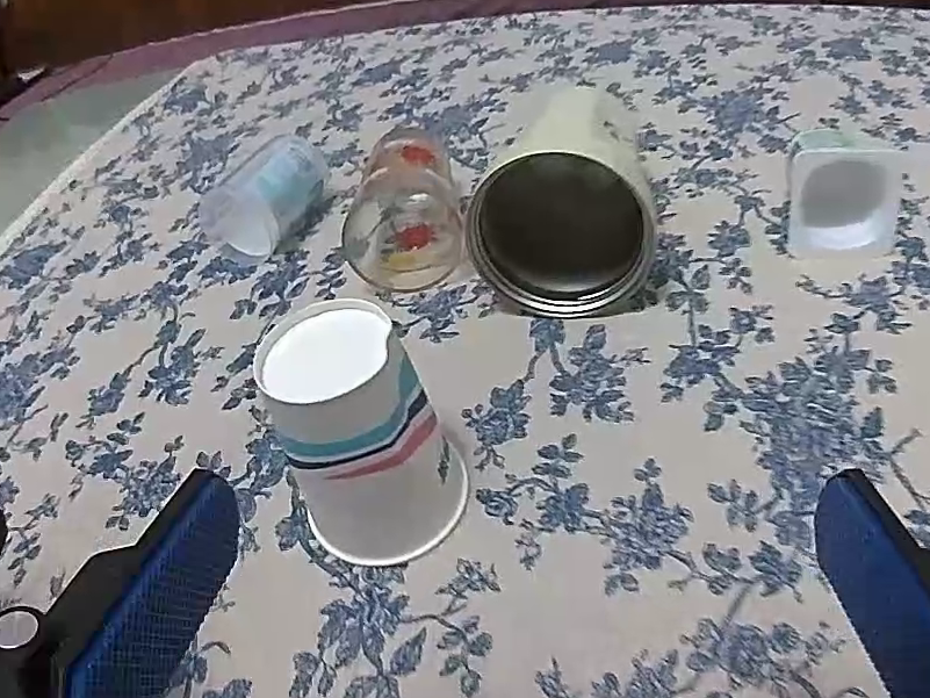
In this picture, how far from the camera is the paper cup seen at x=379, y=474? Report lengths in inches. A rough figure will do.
About 9 inches.
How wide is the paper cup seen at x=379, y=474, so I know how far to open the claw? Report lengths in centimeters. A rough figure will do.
About 6 centimeters.
